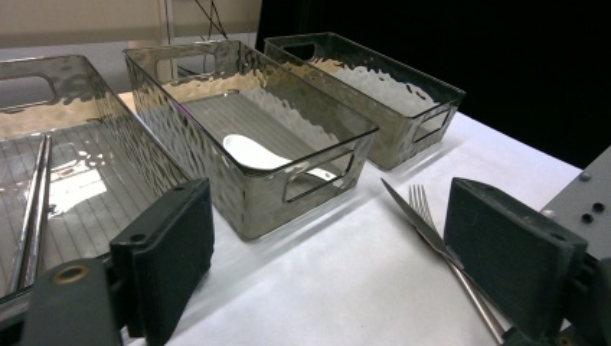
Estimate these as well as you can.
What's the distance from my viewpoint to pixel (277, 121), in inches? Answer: It's roughly 16.8 in from the lens.
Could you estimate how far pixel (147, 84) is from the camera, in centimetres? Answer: 31.9 cm.
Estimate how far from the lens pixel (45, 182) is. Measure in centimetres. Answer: Close to 27.2 cm.
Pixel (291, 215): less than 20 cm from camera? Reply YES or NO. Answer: NO.
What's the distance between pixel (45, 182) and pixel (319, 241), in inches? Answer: That's roughly 9.7 in.
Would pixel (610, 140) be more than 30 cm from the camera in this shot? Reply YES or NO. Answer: YES.
